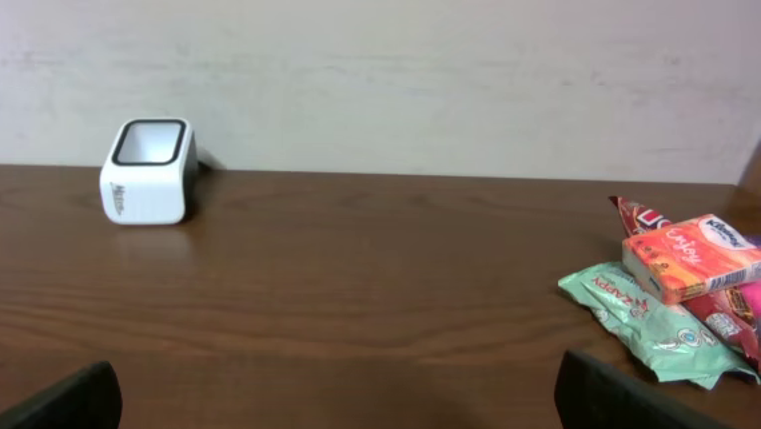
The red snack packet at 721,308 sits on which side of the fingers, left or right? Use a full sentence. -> Aligning the TCP with the red snack packet at 721,308 requires a shift to the right.
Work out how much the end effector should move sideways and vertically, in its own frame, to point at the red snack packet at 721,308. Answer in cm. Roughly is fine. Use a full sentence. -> To center the red snack packet at 721,308 on the tool axis, the gripper moves 28 centimeters to the right and 10 centimeters down.
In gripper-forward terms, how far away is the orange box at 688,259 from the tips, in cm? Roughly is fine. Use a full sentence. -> In the gripper's forward direction, the gap from the tips to the orange box at 688,259 measures 21 centimeters.
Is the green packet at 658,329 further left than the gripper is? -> No.
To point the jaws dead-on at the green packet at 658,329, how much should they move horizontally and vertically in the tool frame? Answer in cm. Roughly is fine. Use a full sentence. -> The in-plane displacement from the gripper axis to the green packet at 658,329 amounts to 24 centimeters to the right and 12 centimeters down.
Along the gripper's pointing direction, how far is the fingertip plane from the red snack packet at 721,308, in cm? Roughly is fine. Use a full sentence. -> To be level with the red snack packet at 721,308, the gripper must still advance 19 centimeters.
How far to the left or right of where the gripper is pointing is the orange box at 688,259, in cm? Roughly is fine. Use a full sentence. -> To line the gripper up with the orange box at 688,259, it needs to move 27 centimeters to the right.
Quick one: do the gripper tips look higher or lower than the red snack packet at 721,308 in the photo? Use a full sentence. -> The gripper tips are lower in the photo.
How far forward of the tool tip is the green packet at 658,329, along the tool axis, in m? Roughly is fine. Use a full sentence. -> In the pointing direction, the distance still to close between the jaws and the green packet at 658,329 is 0.19 meters.
